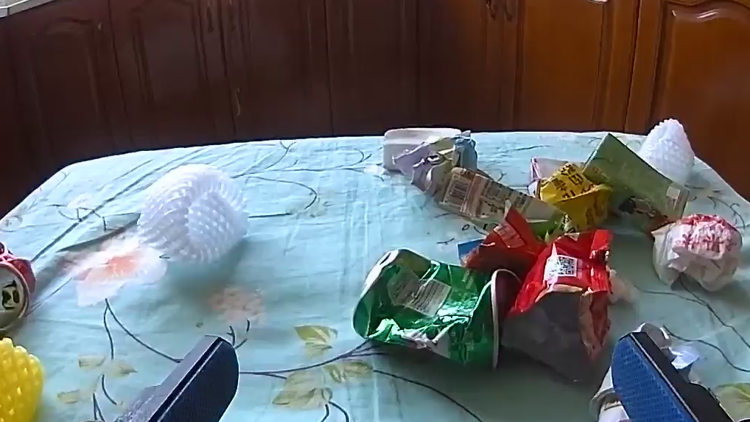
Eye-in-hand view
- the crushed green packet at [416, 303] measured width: 7.3 cm
